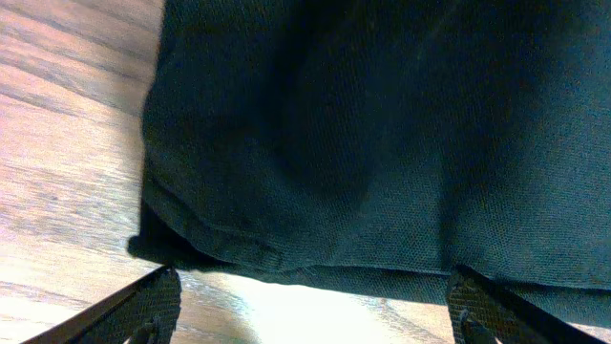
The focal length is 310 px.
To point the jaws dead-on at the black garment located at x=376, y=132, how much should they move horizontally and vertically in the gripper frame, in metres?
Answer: 0.021 m to the right and 0.043 m up
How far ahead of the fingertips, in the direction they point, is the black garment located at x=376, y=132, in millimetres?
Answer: 14 mm
